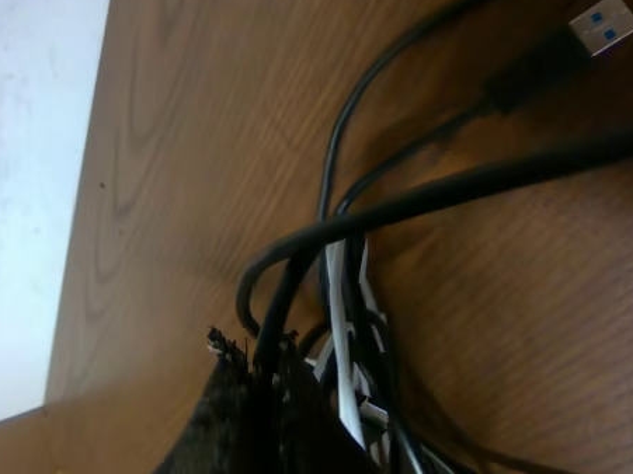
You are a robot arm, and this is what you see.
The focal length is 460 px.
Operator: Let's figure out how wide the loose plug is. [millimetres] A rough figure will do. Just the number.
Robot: 15
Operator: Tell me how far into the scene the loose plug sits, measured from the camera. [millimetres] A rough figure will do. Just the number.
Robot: 132
